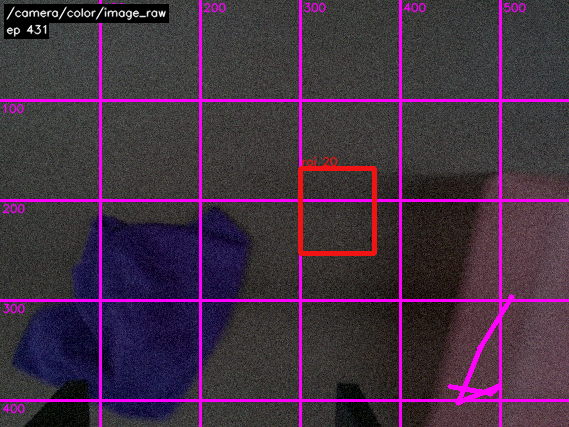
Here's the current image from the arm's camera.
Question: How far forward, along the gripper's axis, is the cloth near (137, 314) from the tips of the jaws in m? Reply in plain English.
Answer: 0.159 m.

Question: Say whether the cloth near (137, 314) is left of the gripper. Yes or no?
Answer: yes

